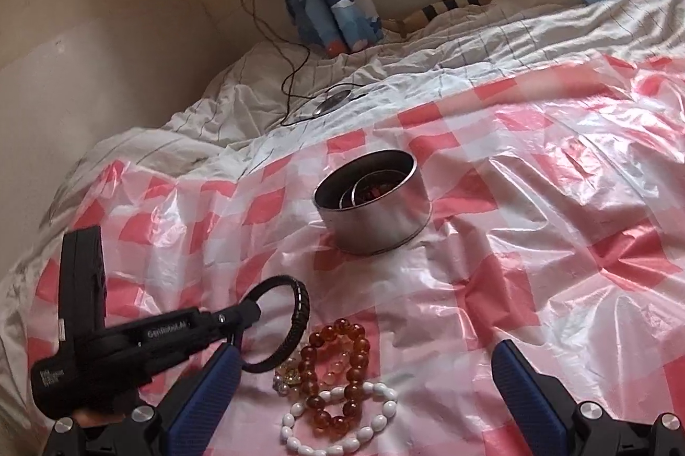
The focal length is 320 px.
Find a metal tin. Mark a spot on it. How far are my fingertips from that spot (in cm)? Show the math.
Where the fingertips would meet: at (369, 347), depth ≈ 12.9 cm
Metal tin: at (378, 225), depth ≈ 25.5 cm
Ahead = object depth - fingertip depth = 25.5 - 12.9 = 12.6 cm
Right of the fingertips ≈ 0.8 cm
Down from the fingertips ≈ -6.3 cm
Total distance = √(ahead² + right² + down²) = √(12.6² + 0.8² + (-6.3)²) = 14.1 cm
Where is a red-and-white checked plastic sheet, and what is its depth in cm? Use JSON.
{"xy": [604, 227], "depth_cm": 18.2}
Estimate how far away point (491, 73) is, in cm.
43.1
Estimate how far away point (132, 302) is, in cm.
33.2
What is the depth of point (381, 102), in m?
0.547
